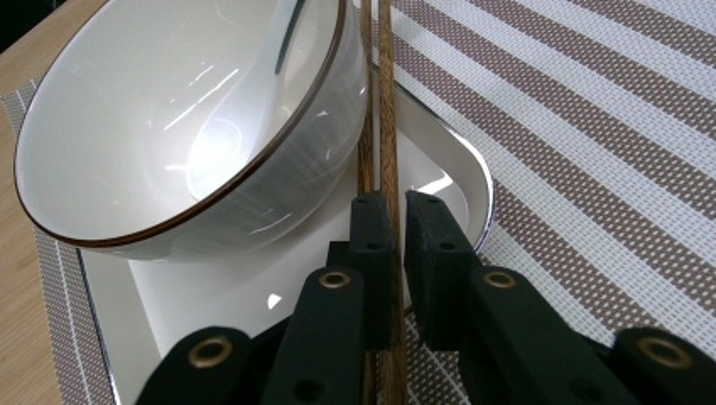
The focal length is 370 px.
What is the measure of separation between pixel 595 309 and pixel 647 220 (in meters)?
0.03

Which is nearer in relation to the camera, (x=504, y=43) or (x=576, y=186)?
(x=576, y=186)

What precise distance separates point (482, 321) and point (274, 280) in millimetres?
99

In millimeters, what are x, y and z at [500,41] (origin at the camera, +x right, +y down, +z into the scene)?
(62, -70, 158)

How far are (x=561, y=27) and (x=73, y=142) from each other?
0.631 feet

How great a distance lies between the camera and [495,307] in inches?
2.46

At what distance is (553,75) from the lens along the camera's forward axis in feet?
0.47

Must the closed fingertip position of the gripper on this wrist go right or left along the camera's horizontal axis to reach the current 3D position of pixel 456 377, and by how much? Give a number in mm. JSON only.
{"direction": "right", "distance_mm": 21}

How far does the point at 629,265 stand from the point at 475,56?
3.99 inches

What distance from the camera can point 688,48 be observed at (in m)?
0.13

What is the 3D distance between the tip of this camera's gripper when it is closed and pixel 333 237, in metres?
0.04

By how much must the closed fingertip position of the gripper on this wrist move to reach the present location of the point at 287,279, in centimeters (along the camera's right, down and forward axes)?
(-3.7, 2.3, 3.1)

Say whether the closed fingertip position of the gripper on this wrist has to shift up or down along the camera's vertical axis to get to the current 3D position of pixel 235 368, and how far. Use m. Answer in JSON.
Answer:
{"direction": "down", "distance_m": 0.017}

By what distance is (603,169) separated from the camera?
0.12 metres

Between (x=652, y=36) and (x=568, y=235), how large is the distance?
86mm

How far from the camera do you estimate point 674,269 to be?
0.354 ft

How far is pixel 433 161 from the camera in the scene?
14.4 cm

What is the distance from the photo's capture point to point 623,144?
0.13 m

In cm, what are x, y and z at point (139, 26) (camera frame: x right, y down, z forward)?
(-8.4, -6.8, 14.0)

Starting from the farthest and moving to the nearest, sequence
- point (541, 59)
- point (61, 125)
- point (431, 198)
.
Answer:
point (541, 59) → point (61, 125) → point (431, 198)

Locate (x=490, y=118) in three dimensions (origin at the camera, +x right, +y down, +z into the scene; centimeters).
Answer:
(5.3, -3.4, 14.6)

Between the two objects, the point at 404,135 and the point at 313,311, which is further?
the point at 404,135

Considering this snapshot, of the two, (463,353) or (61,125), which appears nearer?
(463,353)

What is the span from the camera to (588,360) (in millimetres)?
51

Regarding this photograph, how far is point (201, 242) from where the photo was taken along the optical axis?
93 mm

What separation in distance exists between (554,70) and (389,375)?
132 millimetres

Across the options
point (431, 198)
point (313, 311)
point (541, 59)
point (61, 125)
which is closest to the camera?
point (313, 311)
